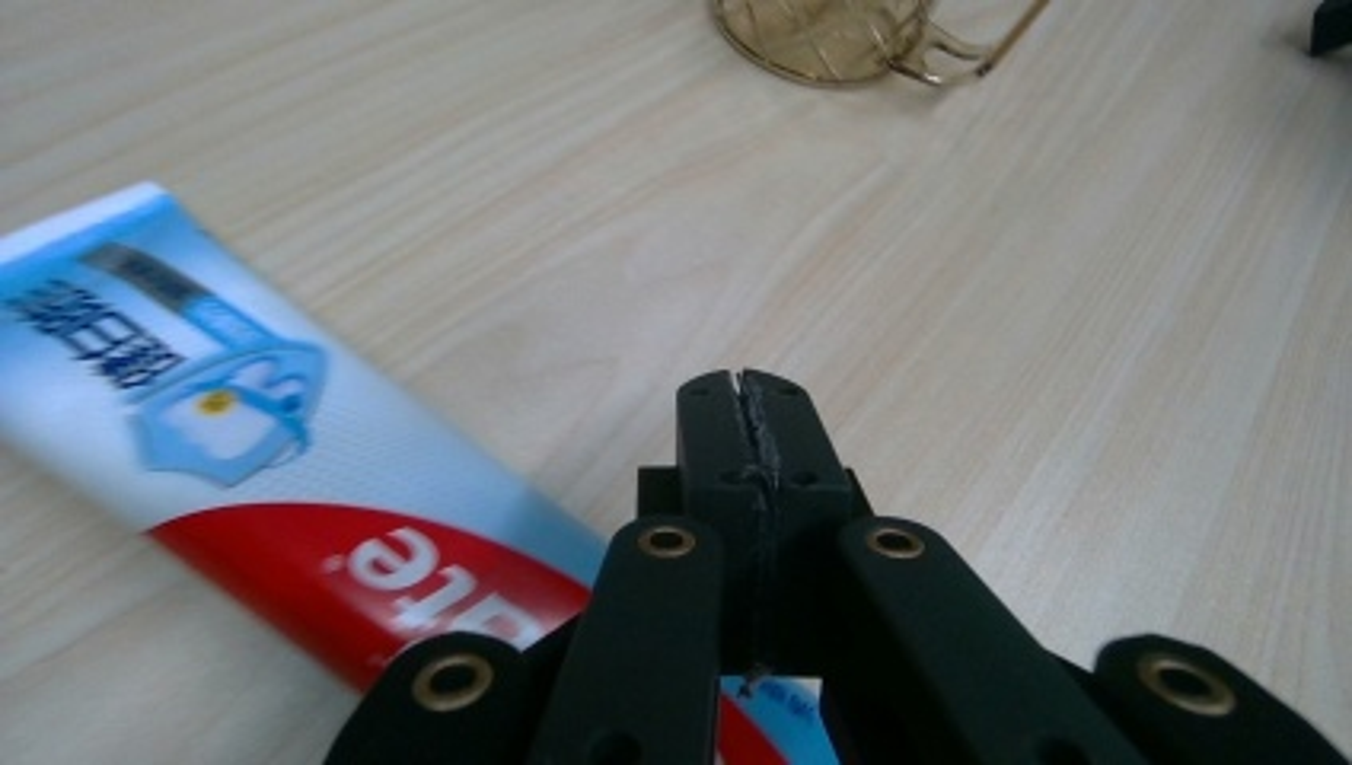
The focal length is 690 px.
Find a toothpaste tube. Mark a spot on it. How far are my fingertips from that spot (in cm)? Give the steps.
Where the fingertips would meet: pixel (735, 428), depth ~ 11.4 cm
Toothpaste tube: pixel (256, 451), depth ~ 11.4 cm
Forward = object depth - fingertip depth = 11.4 - 11.4 = 0.0 cm
Right of the fingertips ~ -7.9 cm
Down from the fingertips ~ 0.4 cm
Total distance = sqrt(forward**2 + right**2 + down**2) = sqrt(0.0**2 + (-7.9)**2 + 0.4**2) = 7.9 cm
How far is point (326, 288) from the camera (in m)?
0.156
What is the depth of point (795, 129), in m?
0.209
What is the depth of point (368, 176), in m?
0.173
